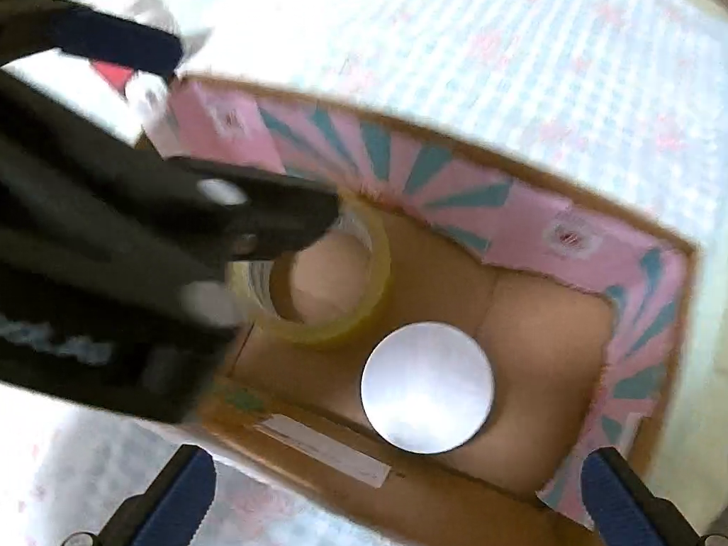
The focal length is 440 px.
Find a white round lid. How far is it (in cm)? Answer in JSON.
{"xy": [427, 388], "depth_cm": 20.8}
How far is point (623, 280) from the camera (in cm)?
21.1
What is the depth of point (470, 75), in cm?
28.9
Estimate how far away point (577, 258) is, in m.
0.212
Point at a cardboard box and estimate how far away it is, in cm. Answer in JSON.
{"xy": [466, 503], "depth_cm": 18.6}
